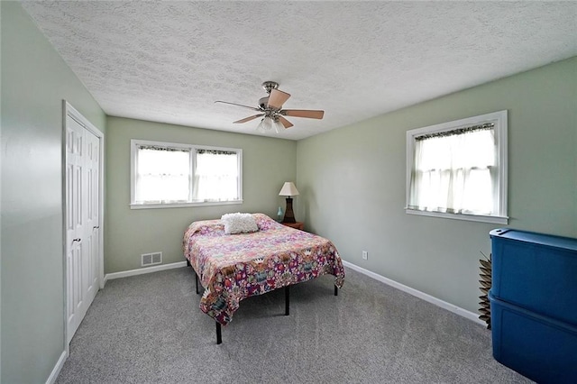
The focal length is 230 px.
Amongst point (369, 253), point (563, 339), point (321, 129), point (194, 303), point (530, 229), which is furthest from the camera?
point (321, 129)

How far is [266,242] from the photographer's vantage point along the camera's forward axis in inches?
121

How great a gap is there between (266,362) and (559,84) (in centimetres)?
342

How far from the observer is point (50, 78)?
1.71 metres

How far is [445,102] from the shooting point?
8.84ft

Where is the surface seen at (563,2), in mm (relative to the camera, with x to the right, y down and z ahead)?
(1609, -1109, 1321)

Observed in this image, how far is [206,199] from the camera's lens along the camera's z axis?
13.8 feet

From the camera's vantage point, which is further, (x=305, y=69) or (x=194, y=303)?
(x=194, y=303)

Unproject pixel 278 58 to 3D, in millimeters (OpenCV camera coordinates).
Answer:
(-87, -1122, 1895)

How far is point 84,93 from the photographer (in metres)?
2.41

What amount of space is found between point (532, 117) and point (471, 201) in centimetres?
92

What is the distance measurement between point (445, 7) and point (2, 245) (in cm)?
278

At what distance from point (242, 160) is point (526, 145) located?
13.1 ft

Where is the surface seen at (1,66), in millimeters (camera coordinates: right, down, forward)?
(-1482, -649, 1167)

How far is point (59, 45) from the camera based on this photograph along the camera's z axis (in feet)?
5.69

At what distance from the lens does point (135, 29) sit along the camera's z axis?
61.2 inches

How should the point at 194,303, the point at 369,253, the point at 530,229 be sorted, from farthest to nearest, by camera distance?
the point at 369,253 → the point at 194,303 → the point at 530,229

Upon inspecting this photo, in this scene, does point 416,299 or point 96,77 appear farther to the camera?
point 416,299

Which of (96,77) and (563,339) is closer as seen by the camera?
(563,339)

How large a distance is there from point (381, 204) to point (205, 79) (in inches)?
112

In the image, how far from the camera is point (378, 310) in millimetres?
2633

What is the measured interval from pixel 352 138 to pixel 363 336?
115 inches

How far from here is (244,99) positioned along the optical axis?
110 inches
